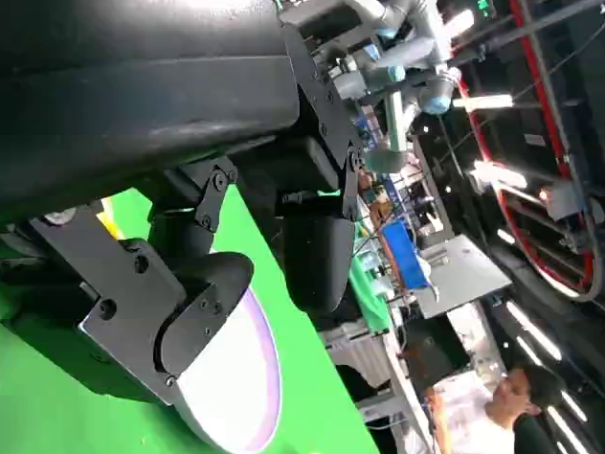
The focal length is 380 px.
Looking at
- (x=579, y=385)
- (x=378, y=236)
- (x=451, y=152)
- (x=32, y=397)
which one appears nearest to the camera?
(x=32, y=397)

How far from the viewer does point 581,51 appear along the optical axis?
3.619m

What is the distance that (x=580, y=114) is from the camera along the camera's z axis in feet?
12.929

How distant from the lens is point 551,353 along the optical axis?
15.530 ft

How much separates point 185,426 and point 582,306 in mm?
5665

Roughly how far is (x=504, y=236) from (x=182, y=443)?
6525 mm

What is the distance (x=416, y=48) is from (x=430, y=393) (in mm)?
1459

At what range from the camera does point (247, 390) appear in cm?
38.1

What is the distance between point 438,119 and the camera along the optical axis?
221.89 inches

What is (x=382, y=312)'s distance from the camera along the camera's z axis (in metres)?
1.143

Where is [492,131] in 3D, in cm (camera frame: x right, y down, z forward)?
(282.2, -142.3, 554.0)

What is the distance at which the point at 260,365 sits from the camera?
0.425 metres

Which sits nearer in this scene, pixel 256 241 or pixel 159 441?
pixel 159 441

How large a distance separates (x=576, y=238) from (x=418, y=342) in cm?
405.4

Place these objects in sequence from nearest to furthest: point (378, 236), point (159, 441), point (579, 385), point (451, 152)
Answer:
point (159, 441) < point (378, 236) < point (579, 385) < point (451, 152)

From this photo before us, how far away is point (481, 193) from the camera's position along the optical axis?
580.5cm

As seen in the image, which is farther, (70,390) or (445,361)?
(445,361)

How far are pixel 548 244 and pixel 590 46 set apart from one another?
8.530 ft

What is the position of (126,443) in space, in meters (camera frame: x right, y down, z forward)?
(-0.108, 0.134, 0.230)

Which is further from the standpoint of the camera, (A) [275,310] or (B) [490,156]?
(B) [490,156]

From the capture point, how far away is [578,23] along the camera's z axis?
3.573 meters

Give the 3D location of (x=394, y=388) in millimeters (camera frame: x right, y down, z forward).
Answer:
(303, 531, 1227)

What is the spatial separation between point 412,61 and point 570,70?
3261 millimetres
